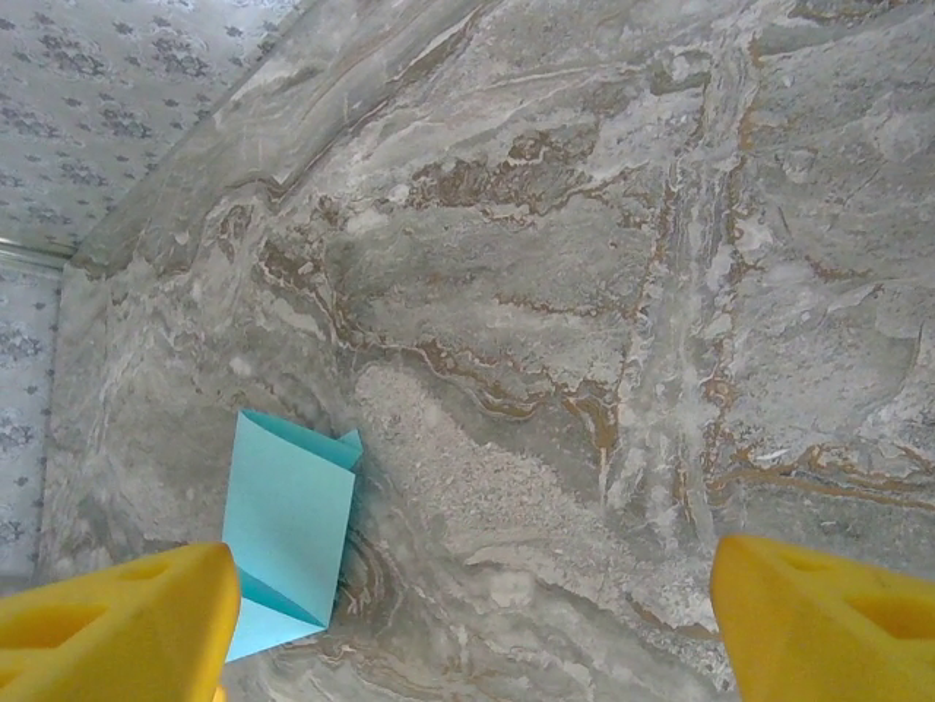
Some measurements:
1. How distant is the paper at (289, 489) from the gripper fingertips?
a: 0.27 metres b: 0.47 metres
a: 0.27 metres
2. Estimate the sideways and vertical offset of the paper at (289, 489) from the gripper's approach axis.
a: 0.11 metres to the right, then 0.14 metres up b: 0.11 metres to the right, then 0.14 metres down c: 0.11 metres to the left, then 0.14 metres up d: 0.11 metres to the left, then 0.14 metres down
d: 0.11 metres to the left, then 0.14 metres down
